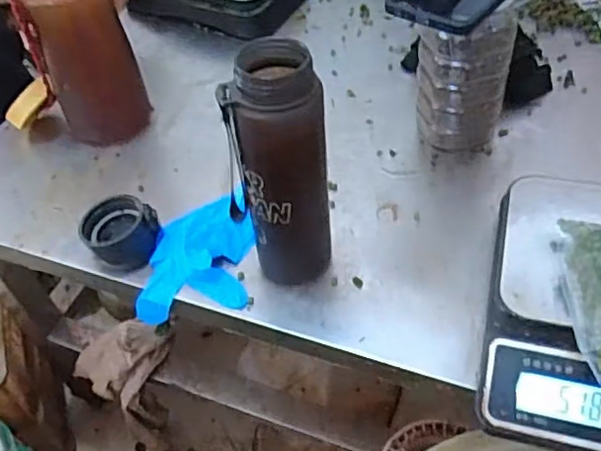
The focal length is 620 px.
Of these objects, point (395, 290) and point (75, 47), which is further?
point (75, 47)

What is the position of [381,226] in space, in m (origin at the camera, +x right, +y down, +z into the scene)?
(0.073, 0.001, 0.564)

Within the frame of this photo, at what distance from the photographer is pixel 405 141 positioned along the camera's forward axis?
636 mm

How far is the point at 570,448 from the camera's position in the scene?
0.411 meters

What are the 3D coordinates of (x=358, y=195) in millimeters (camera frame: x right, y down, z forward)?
(55, -28, 590)

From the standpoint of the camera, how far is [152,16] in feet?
2.742

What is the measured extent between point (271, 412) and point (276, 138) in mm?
381

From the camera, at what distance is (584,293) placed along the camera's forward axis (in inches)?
16.58

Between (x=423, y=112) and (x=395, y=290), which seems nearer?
(x=395, y=290)

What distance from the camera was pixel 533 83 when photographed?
65.6cm

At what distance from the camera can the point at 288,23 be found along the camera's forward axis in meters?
0.815

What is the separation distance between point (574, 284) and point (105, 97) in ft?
1.567

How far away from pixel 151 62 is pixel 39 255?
32.6 cm

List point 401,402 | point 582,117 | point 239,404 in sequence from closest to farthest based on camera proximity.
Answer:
point 582,117 < point 239,404 < point 401,402

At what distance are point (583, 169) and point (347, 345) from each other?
0.961 ft

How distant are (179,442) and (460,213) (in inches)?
22.58

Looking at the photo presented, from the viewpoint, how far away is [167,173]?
2.102 feet

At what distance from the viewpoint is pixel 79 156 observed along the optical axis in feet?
2.190

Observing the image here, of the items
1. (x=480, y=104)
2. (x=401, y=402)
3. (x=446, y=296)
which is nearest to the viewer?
(x=446, y=296)

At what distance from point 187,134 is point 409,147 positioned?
0.241 m

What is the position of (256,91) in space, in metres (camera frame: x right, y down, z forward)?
(-0.029, -0.087, 0.406)

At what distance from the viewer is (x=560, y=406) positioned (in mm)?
417
